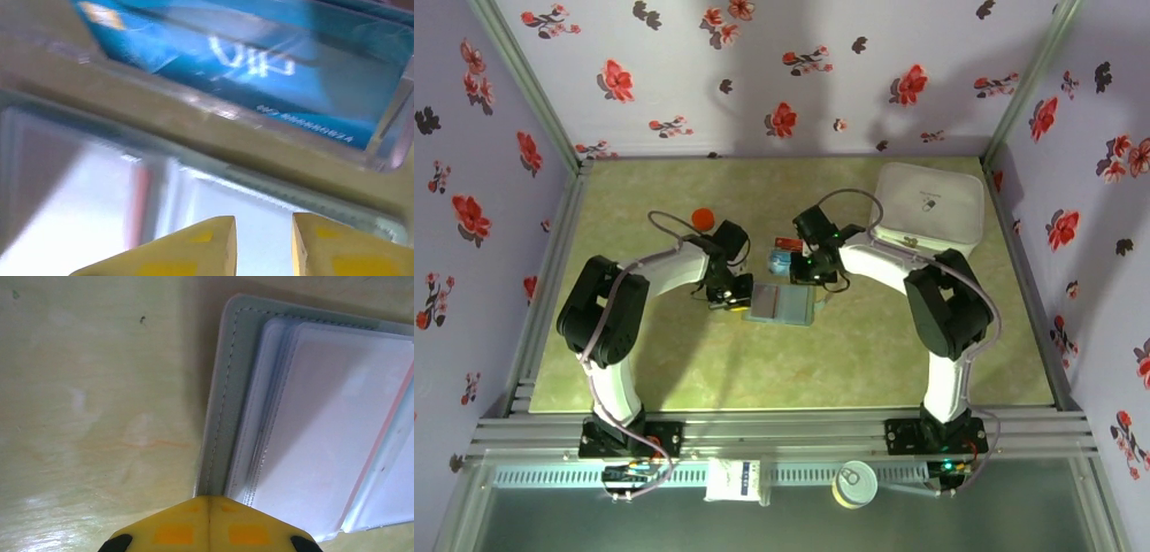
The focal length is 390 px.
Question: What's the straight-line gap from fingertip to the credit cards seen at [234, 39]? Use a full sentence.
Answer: Measured from the fingertips, the credit cards seen at [234, 39] is 1.8 in away.

